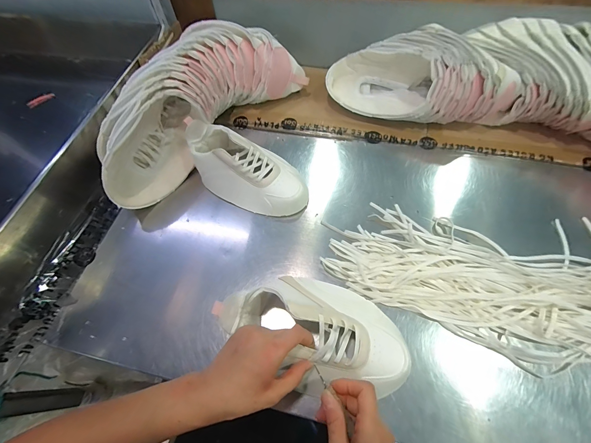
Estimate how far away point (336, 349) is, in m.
0.32
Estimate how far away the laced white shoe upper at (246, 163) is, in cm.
50.2
